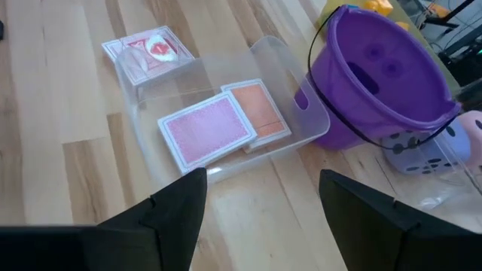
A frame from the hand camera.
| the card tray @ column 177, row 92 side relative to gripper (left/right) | Left |
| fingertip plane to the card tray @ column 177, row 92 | 21.7 cm |
